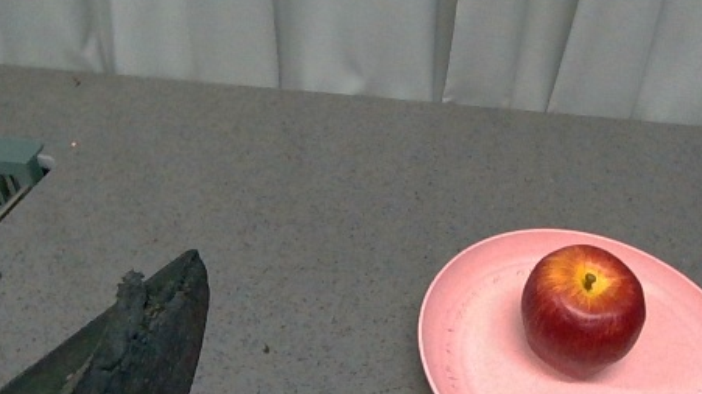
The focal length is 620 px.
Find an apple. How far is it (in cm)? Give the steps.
Pixel: (582, 298)
Edge pixels: (541, 359), (620, 260)
Span in the image = sqrt((620 - 541)^2 + (359 - 260)^2) = 127 px
Real span ≈ 8.4 cm
Distance = focal length * real span / span in the image = 620 * 8.4 / 127 = 41.0 cm
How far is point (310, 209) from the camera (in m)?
0.567
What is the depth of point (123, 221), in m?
0.539
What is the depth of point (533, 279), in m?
0.416
